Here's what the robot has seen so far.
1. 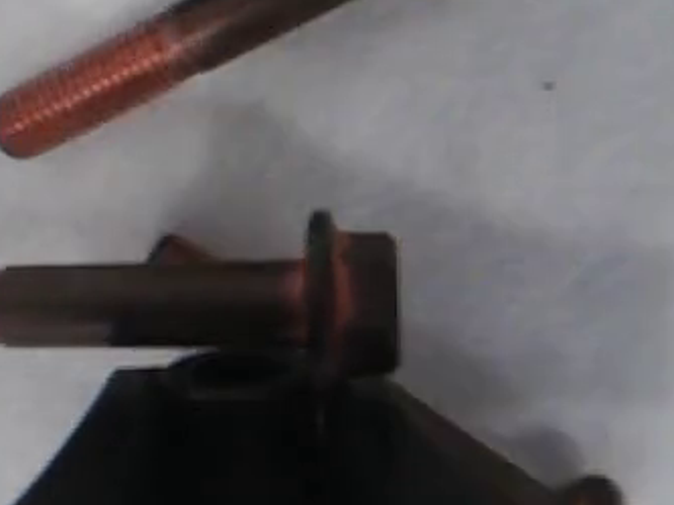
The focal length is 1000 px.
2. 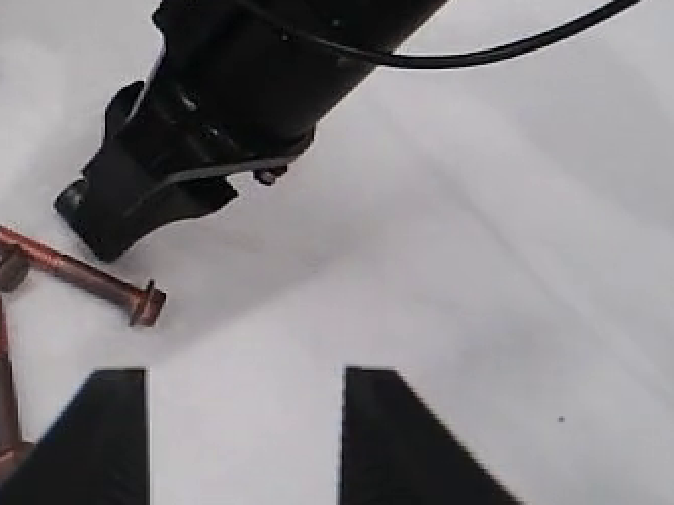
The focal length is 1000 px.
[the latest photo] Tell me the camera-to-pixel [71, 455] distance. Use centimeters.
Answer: 9.2 cm
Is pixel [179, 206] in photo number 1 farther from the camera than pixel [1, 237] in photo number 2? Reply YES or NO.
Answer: NO
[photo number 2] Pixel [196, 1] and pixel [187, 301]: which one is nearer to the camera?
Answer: pixel [196, 1]
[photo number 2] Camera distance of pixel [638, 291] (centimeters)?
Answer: 52.9 cm
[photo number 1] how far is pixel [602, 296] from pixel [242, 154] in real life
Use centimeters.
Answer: 5.0 cm
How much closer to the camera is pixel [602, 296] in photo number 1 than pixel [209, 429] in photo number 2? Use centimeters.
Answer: 23.4 cm
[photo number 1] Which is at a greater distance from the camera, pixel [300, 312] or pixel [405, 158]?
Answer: pixel [405, 158]
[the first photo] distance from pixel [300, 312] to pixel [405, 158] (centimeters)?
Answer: 3.2 cm
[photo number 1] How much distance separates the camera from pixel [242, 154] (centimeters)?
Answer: 13.0 cm
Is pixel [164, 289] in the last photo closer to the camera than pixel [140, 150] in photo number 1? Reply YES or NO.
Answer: NO
